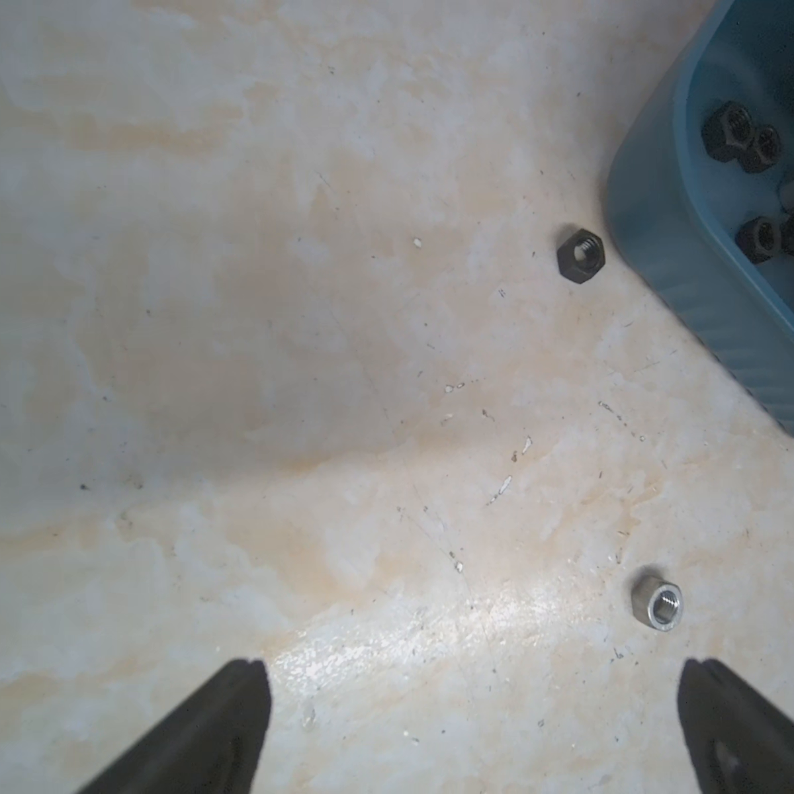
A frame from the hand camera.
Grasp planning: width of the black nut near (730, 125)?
3.1 cm or so.
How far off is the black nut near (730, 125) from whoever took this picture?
Approximately 24.8 cm.
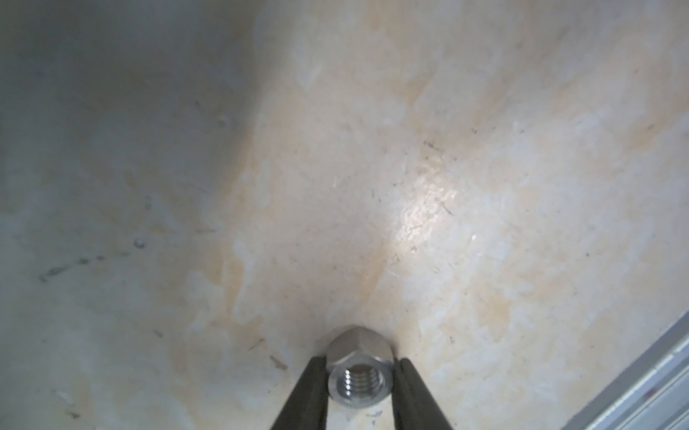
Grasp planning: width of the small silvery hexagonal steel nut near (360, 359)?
2.3 cm or so.
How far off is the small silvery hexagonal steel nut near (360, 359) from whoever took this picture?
Approximately 8.0 cm.
